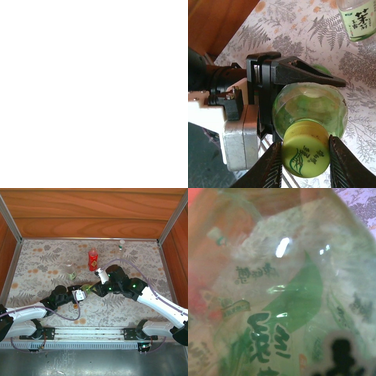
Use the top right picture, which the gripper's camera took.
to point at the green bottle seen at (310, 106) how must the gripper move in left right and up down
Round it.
1 centimeter right and 1 centimeter up

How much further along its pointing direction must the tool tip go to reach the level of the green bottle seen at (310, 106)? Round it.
about 3 centimeters

